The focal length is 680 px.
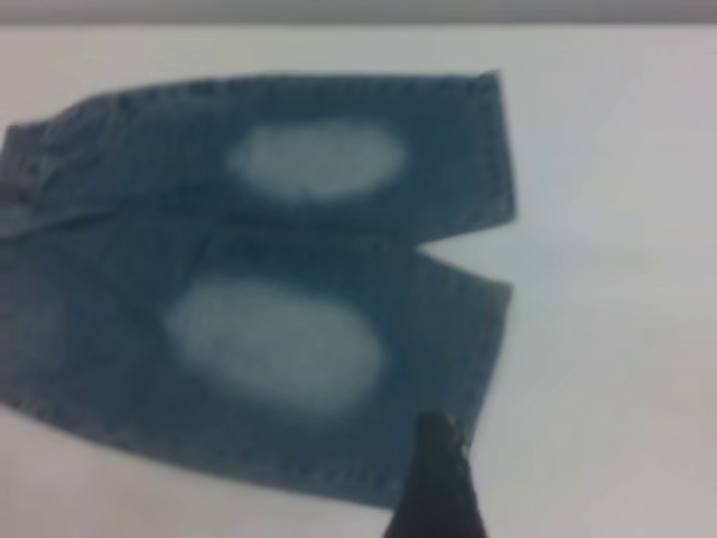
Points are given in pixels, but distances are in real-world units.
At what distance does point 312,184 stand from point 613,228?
268 mm

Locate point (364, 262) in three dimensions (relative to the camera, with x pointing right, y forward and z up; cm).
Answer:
(1.0, 57.6, 1.0)

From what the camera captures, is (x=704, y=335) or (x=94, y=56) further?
(x=94, y=56)

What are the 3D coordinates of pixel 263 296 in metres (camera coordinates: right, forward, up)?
(-0.075, 0.576, -0.018)

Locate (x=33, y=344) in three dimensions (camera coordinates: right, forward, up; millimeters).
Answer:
(-272, 586, -60)

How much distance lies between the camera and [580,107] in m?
0.64

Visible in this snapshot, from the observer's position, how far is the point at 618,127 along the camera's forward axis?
2.032ft

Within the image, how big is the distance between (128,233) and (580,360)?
16.18 inches

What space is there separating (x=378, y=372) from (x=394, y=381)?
0.049 ft

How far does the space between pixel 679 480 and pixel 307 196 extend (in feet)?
1.23

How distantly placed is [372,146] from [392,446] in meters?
0.29

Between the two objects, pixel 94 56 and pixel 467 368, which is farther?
pixel 94 56

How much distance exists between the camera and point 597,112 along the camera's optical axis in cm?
63.4

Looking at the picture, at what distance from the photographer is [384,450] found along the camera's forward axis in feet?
1.61

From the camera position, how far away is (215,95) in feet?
2.36

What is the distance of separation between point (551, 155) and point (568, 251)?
0.342 feet

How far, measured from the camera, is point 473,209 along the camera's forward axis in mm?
597

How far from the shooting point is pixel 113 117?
0.72 meters

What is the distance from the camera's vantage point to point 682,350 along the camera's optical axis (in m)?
0.50

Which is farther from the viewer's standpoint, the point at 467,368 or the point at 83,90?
the point at 83,90

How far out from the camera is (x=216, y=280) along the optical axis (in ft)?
1.94
